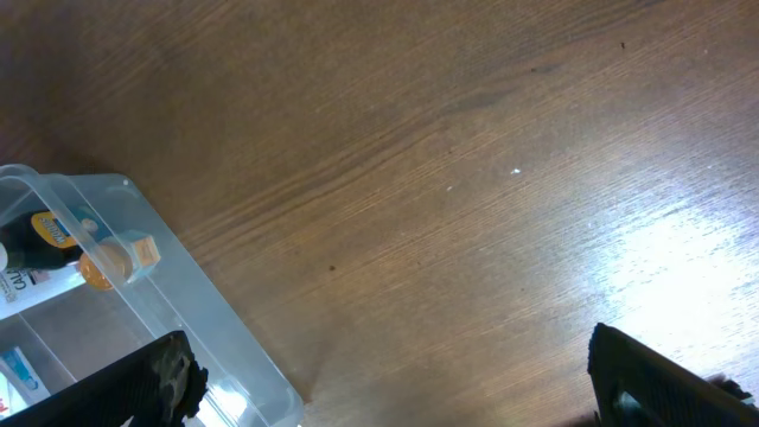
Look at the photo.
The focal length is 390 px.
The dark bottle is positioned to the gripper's left.
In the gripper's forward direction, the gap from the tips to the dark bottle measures 0.193 m.
